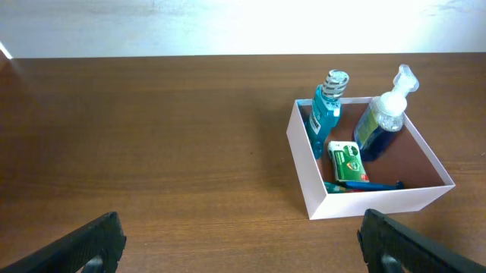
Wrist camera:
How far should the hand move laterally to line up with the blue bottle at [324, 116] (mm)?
Right 126 mm
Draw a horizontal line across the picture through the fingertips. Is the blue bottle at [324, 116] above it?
Yes
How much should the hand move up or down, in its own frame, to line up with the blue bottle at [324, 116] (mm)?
Down 68 mm
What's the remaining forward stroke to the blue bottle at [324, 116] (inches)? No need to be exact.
11 in
